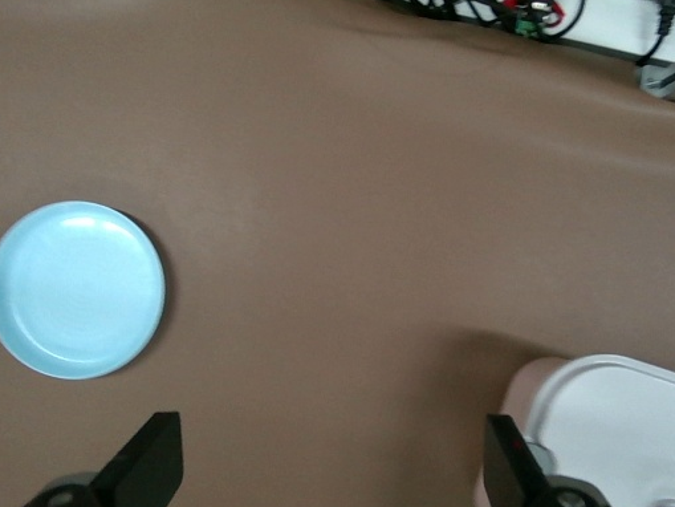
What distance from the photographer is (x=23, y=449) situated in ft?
1.85

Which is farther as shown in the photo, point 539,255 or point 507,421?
point 539,255

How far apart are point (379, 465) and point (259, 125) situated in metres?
0.39

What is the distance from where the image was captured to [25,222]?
0.55 metres

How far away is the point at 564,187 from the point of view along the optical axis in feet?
1.79

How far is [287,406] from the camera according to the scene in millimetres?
554

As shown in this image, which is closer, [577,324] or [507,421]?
[507,421]

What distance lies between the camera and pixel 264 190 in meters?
0.56

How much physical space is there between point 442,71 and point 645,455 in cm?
41.5

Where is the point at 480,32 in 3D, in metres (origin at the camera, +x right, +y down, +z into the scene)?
(0.158, -0.244, 0.556)

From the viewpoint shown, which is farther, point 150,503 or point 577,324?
point 577,324

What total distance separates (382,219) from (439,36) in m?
0.21

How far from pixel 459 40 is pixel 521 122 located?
11.4cm

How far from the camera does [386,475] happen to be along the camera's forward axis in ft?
1.80

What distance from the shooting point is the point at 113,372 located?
562mm

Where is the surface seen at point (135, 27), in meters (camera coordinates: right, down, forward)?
(-0.221, -0.249, 0.571)

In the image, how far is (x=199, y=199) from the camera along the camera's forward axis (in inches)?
22.17

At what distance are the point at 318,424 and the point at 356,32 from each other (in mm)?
427

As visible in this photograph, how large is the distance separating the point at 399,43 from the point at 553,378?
0.38 m

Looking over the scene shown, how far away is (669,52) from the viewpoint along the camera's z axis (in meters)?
0.55

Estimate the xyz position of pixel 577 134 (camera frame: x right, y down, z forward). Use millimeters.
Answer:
(262, -130, 545)
